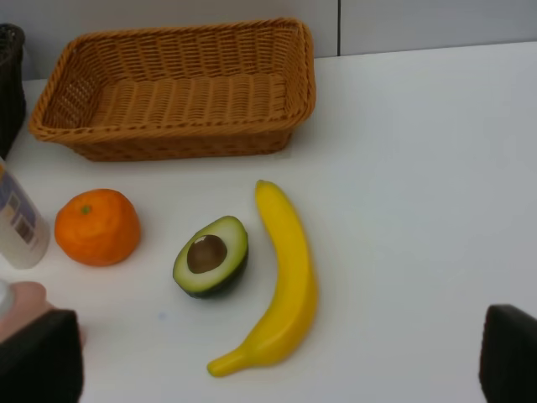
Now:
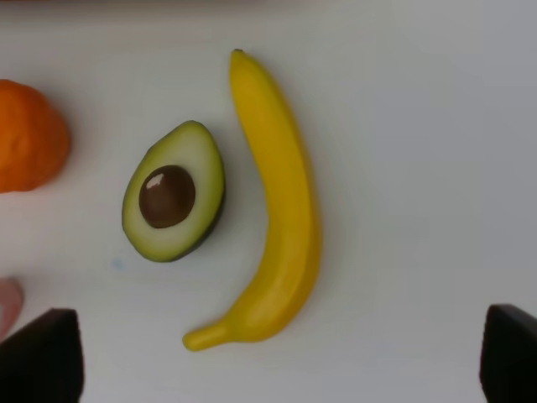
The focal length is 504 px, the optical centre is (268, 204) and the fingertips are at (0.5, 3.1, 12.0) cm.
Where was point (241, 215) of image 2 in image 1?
[258, 283]
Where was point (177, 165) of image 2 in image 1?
[216, 235]
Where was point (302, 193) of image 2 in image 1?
[302, 249]
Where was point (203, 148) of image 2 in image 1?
[234, 228]
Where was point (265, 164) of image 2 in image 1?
[277, 234]
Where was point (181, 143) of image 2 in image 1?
[219, 226]
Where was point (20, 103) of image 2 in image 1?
[117, 198]
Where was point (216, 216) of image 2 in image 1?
[240, 267]
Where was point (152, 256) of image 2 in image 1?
[191, 290]
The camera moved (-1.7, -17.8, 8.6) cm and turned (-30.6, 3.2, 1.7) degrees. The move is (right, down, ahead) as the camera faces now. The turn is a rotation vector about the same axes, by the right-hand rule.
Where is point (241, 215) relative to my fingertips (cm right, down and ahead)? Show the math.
In image 1: (258, 283)
Lens distortion: small
With the camera's turn undone = (258, 283) rotated by (30.6, -3.2, -1.7) degrees = (226, 4)
Disparity in y = 4 − 215 = -211 px
Pixels from centre = 4 − 204 = -200 px
Depth = (focal length × move down − pixels from centre × move ahead) ÷ disparity = (504 × (-17.8) − (-200) × 8.6) ÷ (-211) = (-8971.2 − (-1720)) ÷ (-211) = -7251.2 ÷ (-211) = 34.4 cm
Right of the camera = (x − centre x) × depth ÷ focal length = (241 − 268) × 34.4 ÷ 504 = -1.8 cm
Down from the camera = (y − centre y) × depth ÷ focal length = (215 − 204) × 34.4 ÷ 504 = 0.8 cm
Offset = (right, down, depth) − fingertips = (-1.8, 0.8, 34.4) − (0.5, 3.1, 12.0) = (-2.3, -2.3, 22.4) cm
Between the fingers? no
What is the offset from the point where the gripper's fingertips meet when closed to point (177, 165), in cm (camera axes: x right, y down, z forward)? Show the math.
In image 1: (216, 235)
Lens distortion: small
With the camera's turn undone = (216, 235) rotated by (30.6, -3.2, -1.7) degrees = (175, -52)
Disparity in y = -52 − 165 = -217 px
Pixels from centre = -52 − 204 = -256 px
Depth = (focal length × move down − pixels from centre × move ahead) ÷ disparity = (504 × (-17.8) − (-256) × 8.6) ÷ (-217) = (-8971.2 − (-2201.6)) ÷ (-217) = -6769.6 ÷ (-217) = 31.2 cm
Right of the camera = (x − centre x) × depth ÷ focal length = (177 − 268) × 31.2 ÷ 504 = -5.6 cm
Down from the camera = (y − centre y) × depth ÷ focal length = (165 − 204) × 31.2 ÷ 504 = -2.4 cm
Offset = (right, down, depth) − fingertips = (-5.6, -2.4, 31.2) − (0.5, 3.1, 12.0) = (-6.1, -5.5, 19.2) cm
Between the fingers? no
